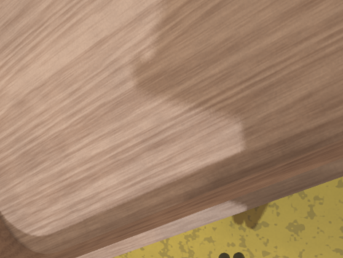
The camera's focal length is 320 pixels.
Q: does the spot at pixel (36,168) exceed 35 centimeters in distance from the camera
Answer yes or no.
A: no
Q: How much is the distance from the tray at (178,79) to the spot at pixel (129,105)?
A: around 2.7 centimeters
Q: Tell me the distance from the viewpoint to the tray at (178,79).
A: around 13.7 centimeters
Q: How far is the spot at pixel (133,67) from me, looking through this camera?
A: around 14.4 centimeters
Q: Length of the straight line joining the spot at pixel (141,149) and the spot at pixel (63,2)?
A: around 7.4 centimeters
